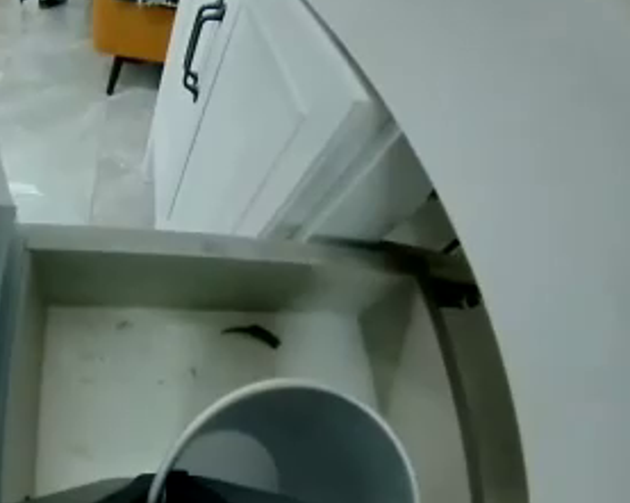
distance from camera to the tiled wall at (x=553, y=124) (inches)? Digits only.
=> Not in the image
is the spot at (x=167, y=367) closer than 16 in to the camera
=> Yes
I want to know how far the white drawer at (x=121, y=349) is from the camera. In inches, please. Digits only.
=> 6.0
